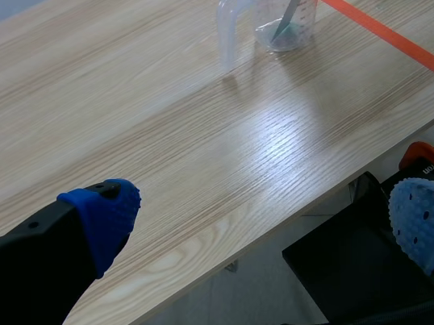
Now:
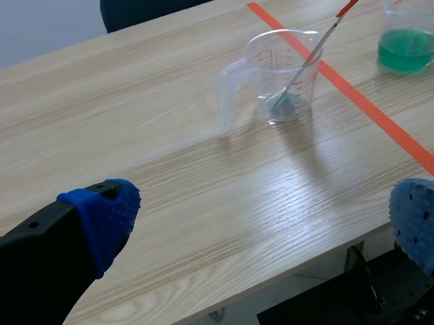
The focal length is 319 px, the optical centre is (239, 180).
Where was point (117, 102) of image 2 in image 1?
[105, 59]
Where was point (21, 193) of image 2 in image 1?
[28, 166]
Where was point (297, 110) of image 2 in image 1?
[299, 37]
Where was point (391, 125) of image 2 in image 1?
[398, 38]
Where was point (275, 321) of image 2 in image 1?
[300, 254]
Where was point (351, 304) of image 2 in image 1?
[369, 226]
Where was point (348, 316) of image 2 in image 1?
[369, 237]
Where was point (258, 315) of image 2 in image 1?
[283, 252]
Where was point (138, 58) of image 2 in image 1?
[114, 9]
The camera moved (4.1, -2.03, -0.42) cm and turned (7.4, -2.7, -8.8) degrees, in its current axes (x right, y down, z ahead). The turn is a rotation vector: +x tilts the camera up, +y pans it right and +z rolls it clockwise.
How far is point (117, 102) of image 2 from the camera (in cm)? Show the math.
Same point in image 1: (105, 59)
Lens distortion: small
Corrected for the turn = (105, 59) rotated by (-7.4, 2.7, 8.8) degrees = (143, 89)
Parallax in x = 143 − 117 = 26 px
Pixels from centre = 143 − 239 = -96 px
Depth = (focal length × move right − pixels from centre × move ahead) / parallax = (319 × 4.1 − (-96) × (-0.42)) / 26 = (1307.9 − 40.32) / 26 = 1267.58 / 26 = 48.8 cm
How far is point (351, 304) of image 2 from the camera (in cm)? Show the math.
Same point in image 1: (369, 226)
Lens distortion: small
Corrected for the turn = (369, 226) rotated by (-7.4, 2.7, 8.8) degrees = (379, 292)
Parallax in x = 379 − 351 = 28 px
Pixels from centre = 379 − 239 = 140 px
Depth = (focal length × move right − pixels from centre × move ahead) / parallax = (319 × 4.1 − 140 × (-0.42)) / 28 = (1307.9 − (-58.8)) / 28 = 1366.7 / 28 = 48.8 cm
